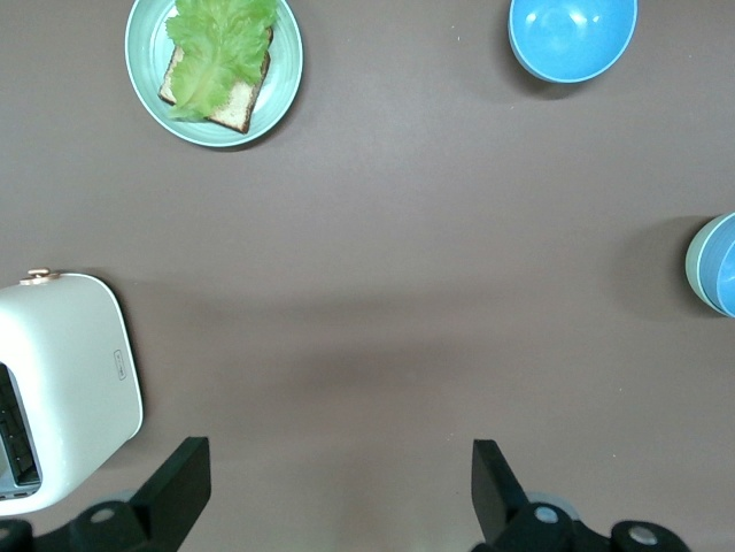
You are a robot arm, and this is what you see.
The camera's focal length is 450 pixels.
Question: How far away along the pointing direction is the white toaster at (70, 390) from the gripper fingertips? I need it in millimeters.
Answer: That'd be 277 millimeters.

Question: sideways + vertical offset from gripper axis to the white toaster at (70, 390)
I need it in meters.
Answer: Shift 0.295 meters to the left and 0.073 meters down.

